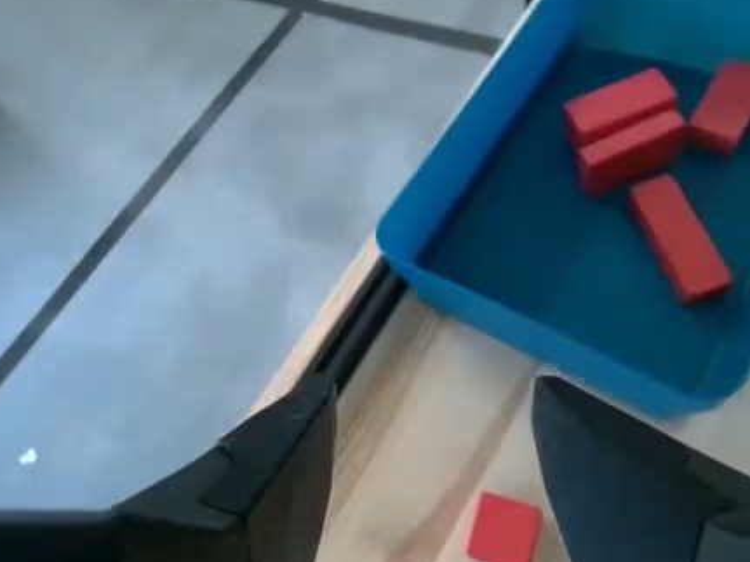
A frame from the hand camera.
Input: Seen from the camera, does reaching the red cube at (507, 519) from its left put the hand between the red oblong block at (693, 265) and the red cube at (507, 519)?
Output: No.
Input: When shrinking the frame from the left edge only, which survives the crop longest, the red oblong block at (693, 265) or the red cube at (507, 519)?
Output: The red oblong block.
